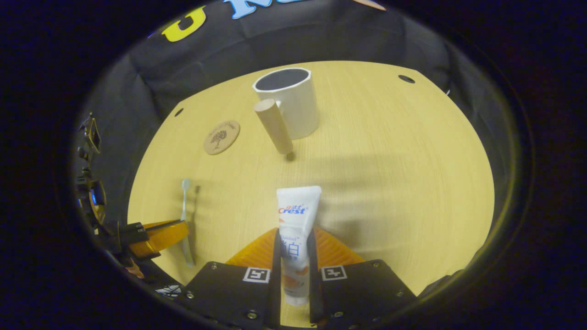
| the wooden peg handle camera distance | 14.3cm |
| measured depth of the white toothpaste tube | 13.0cm |
| toothbrush pixel | (185, 204) |
| est. distance the surface at (240, 207) to the white cup seen at (290, 102) | 16.8cm |
